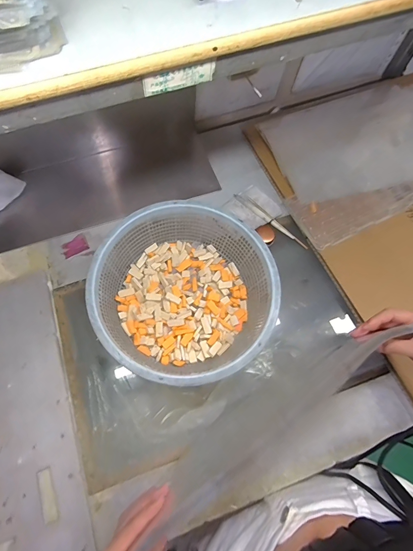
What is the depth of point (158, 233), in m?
0.426
